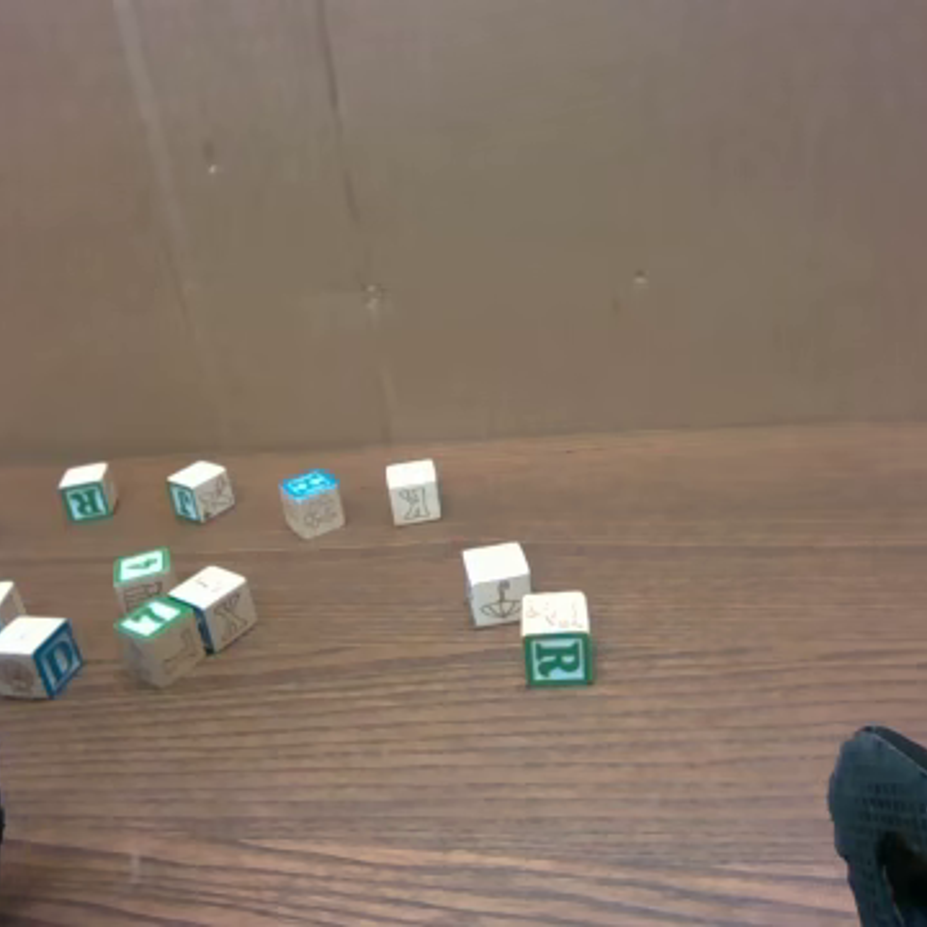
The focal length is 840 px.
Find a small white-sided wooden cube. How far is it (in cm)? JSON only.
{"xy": [498, 565], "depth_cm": 42.7}
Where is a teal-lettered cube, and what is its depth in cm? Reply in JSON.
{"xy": [560, 655], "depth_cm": 37.8}
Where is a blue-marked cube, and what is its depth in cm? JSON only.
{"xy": [34, 655], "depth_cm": 41.1}
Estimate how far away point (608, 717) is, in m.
0.360
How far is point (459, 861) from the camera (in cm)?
30.5
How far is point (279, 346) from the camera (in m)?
0.655
